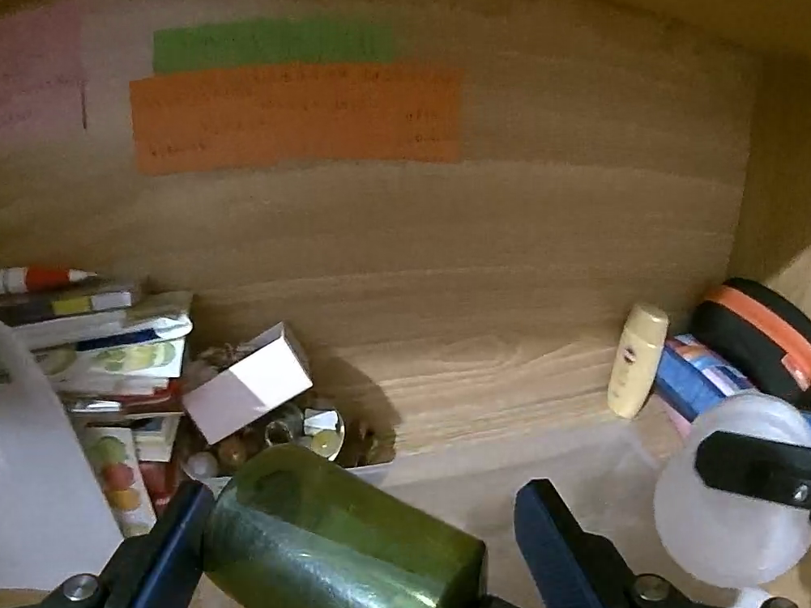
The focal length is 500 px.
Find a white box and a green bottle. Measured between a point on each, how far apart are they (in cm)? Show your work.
White box: at (270, 373), depth: about 27.6 cm
Green bottle: at (356, 575), depth: about 8.4 cm
Difference across the image: about 6.0 cm
Depth difference = 27.6 - 8.4 = 19.2 cm
Total distance = sqrt(difference across the image^2 + depth difference^2) = sqrt(6.0^2 + 19.2^2) = 20.1 cm
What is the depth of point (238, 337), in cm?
33.7
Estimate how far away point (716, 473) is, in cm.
12.4
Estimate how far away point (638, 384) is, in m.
0.386
